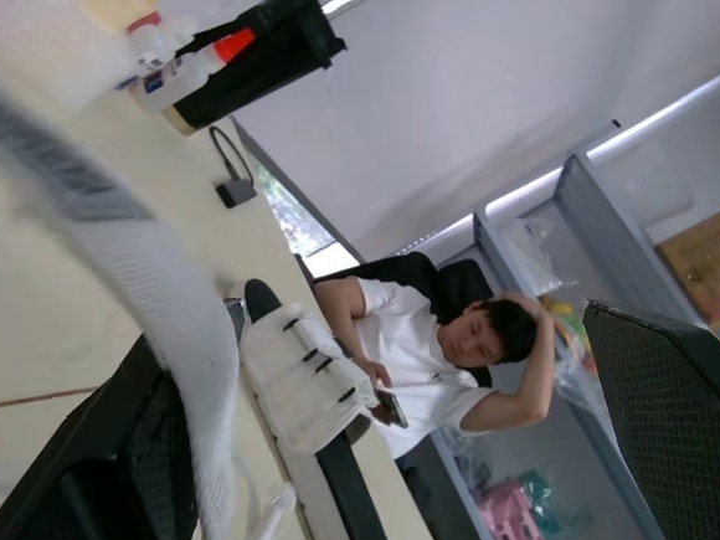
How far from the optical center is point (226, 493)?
7.6cm

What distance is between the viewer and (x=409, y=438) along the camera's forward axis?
119.5 centimetres

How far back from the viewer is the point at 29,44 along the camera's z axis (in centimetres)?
27.9

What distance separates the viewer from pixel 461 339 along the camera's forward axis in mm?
1242

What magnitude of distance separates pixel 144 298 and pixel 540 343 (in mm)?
1170

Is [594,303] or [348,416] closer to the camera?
[594,303]

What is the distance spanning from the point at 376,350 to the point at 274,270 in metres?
0.656

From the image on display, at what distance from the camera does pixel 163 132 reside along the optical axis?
1.539 ft

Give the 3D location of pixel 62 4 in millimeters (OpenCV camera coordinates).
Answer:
(-163, -145, 270)

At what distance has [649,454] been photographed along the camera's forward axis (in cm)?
7.7

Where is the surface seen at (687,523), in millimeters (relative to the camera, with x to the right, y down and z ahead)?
(47, 37, 68)

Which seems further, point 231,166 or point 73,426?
point 231,166

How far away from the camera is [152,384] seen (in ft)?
0.211

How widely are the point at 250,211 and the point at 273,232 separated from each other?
5.2 cm

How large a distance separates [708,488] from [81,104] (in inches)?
14.99

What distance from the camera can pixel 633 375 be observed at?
0.083 meters

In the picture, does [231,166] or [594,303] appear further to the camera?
[231,166]
